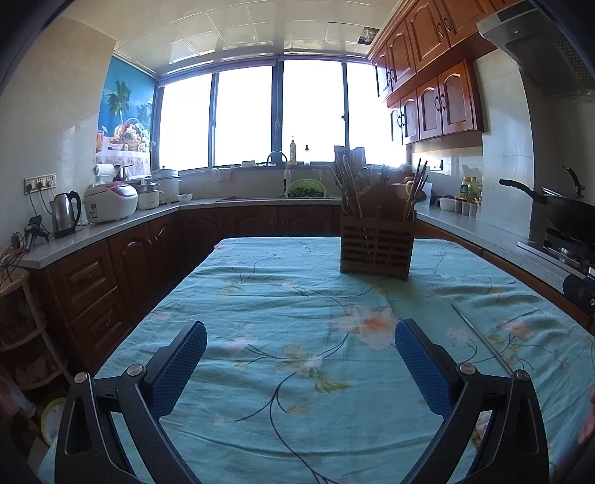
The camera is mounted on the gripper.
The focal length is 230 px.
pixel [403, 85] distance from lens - 117 cm.
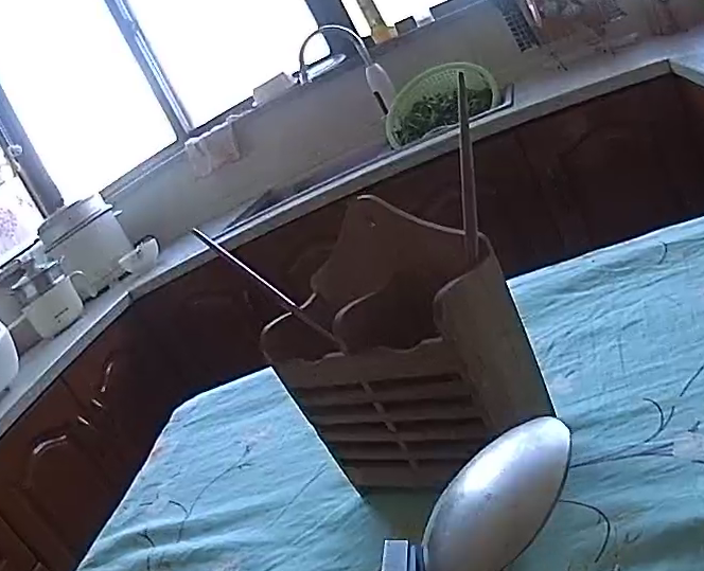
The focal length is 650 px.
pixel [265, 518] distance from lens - 48 cm.
